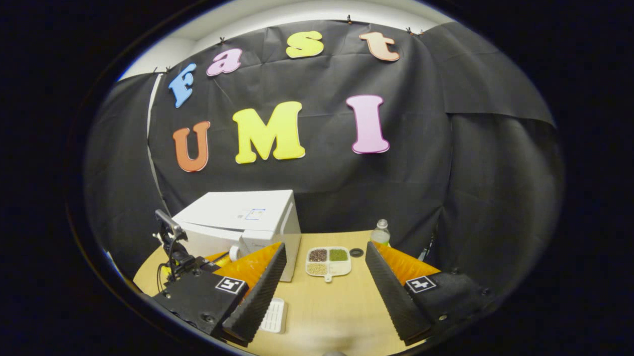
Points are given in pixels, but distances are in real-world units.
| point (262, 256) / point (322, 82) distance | 0.78 m |
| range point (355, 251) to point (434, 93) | 0.93 m |
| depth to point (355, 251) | 0.55 m |
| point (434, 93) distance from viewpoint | 0.54 m |
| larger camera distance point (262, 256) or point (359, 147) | Point (359, 147) |
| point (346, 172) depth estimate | 0.72 m |
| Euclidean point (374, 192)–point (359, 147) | 0.25 m |
